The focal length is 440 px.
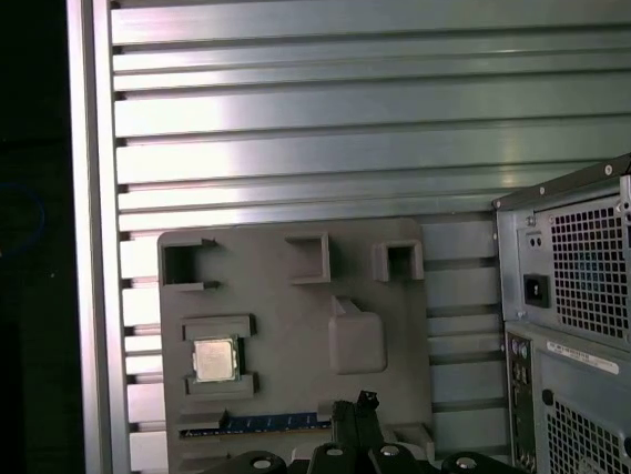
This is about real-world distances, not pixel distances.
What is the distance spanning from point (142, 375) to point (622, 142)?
45.9cm

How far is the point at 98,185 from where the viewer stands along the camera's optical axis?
1.249 feet

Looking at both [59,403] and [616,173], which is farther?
[59,403]

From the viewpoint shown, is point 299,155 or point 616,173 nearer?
point 616,173

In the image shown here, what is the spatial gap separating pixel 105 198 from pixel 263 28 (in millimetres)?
198

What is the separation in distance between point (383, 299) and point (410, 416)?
0.10m

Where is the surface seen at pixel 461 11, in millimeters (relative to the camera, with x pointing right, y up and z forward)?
(127, 195, 380)

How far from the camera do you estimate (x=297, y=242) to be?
1.191 ft

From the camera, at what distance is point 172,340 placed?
1.188 feet

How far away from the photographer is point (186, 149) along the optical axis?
0.38 m

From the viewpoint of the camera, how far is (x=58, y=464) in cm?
119.9

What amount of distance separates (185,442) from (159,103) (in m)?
0.28

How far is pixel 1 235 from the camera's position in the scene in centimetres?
123.4

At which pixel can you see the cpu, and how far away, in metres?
(215,359), 0.347 metres

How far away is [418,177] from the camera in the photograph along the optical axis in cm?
37.5

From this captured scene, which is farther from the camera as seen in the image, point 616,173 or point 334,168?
point 334,168

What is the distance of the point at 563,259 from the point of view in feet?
0.95

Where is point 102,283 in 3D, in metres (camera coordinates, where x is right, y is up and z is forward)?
(-0.181, -0.040, 0.377)

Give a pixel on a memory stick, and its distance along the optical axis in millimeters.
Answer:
(267, 422), 346 millimeters
